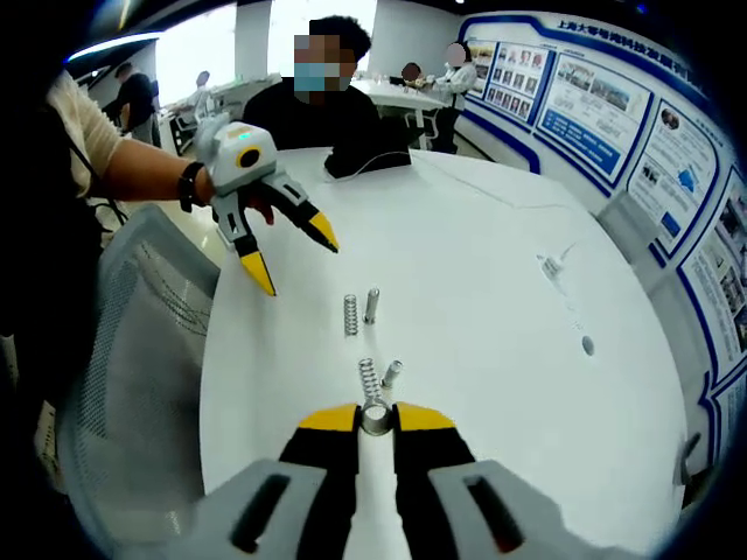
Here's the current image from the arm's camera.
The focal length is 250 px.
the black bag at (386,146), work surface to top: 10.3 cm
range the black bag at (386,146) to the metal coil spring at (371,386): 53.6 cm
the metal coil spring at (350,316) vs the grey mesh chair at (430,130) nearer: the metal coil spring
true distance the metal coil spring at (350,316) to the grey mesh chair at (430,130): 230.4 cm
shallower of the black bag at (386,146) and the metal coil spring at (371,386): the metal coil spring
